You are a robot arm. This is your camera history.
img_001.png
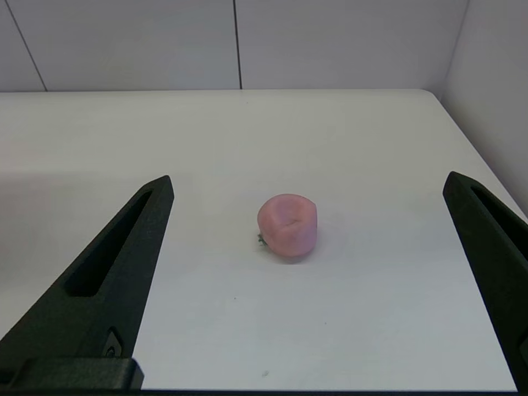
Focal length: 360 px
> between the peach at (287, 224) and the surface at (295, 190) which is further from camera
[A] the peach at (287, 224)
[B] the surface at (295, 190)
B
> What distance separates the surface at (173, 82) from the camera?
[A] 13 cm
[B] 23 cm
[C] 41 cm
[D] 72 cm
D
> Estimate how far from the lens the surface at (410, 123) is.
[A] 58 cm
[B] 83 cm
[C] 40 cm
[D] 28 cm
A
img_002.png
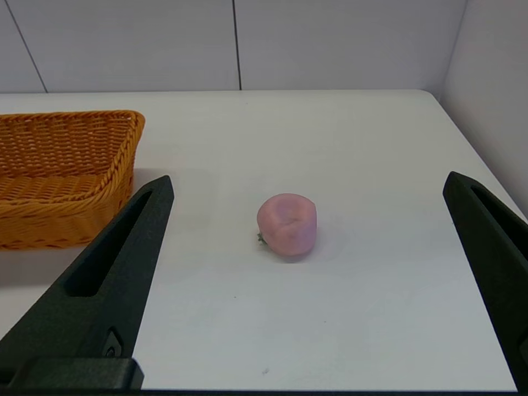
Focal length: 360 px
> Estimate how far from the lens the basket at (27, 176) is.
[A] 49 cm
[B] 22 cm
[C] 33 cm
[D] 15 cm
A
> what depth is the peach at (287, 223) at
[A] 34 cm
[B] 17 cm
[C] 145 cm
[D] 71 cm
A
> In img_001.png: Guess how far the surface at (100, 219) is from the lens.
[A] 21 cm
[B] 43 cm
B
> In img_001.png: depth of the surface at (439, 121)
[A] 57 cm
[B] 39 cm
A
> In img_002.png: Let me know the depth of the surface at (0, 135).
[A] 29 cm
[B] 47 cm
B
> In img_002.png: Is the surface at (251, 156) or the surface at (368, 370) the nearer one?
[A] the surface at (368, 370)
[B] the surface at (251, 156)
A
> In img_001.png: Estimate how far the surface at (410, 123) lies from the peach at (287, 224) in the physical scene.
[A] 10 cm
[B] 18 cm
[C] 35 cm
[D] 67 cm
C
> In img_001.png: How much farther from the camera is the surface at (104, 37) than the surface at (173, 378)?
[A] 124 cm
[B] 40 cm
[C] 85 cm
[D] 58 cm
B
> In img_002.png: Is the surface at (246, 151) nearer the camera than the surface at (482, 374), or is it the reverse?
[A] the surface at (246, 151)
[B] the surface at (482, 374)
B
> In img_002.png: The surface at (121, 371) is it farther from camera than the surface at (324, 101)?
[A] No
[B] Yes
A
